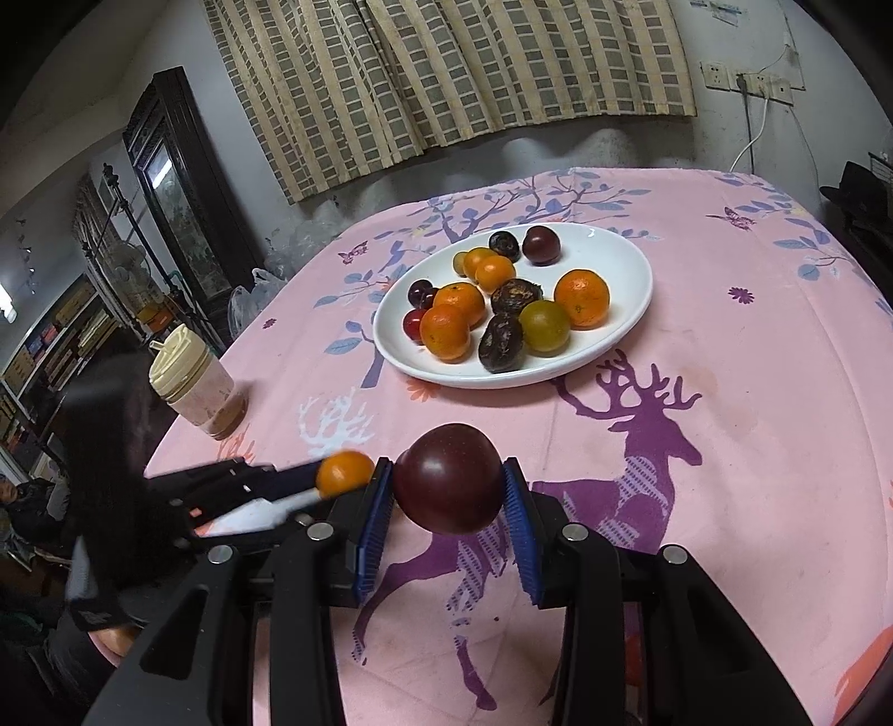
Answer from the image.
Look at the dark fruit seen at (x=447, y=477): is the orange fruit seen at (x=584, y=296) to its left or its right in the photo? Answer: right
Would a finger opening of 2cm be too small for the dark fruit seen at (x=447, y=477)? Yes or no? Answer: yes
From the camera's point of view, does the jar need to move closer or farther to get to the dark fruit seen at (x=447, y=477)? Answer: closer
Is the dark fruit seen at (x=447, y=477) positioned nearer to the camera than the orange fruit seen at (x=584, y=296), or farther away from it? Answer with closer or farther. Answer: closer
